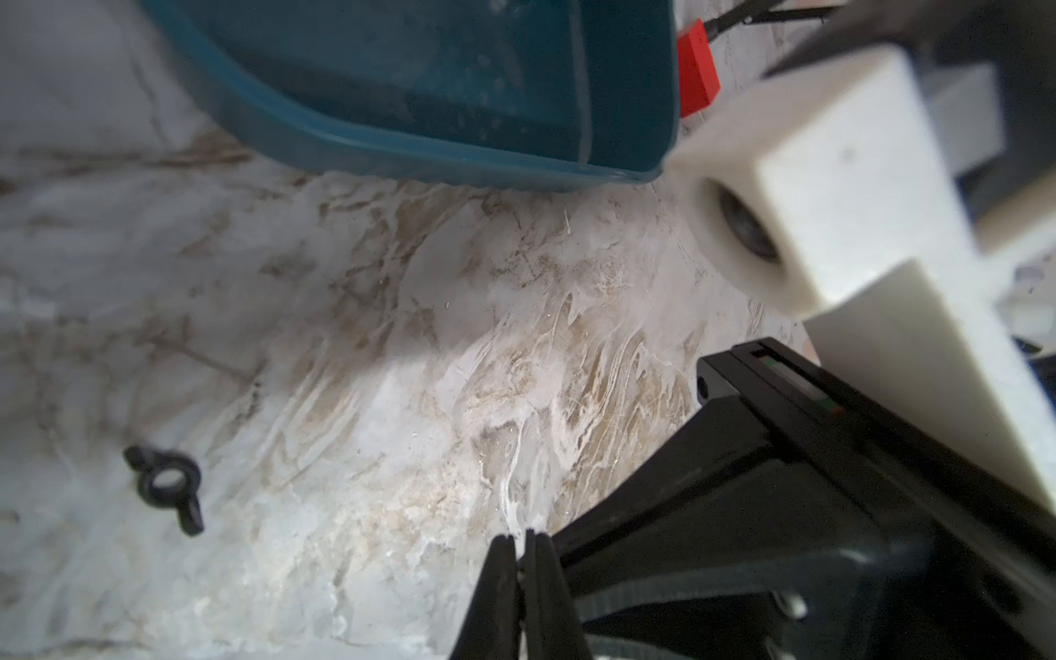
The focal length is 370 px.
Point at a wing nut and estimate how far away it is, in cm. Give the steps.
Location: (165, 485)
Opposite edges: (156, 448), (189, 536)
Span in pixels = sqrt((189 - 156)^2 + (536 - 448)^2) = 94 px
True span ≈ 3.2 cm
Distance = focal length * true span / span in pixels = 370 * 3.2 / 94 = 12.6 cm
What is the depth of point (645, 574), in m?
0.084
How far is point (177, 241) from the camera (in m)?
0.129
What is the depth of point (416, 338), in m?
0.187
